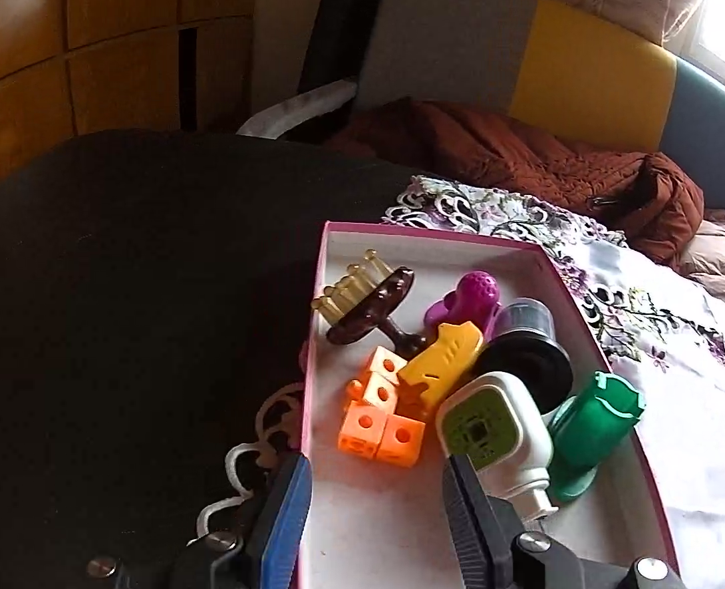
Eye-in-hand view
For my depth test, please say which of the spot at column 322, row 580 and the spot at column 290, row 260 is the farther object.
The spot at column 290, row 260.
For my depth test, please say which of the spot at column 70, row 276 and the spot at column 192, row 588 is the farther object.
The spot at column 70, row 276.
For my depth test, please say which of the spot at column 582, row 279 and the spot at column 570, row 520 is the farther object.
The spot at column 582, row 279.
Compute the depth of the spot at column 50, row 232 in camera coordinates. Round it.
14 in.
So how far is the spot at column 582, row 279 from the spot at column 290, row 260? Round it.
11 in.
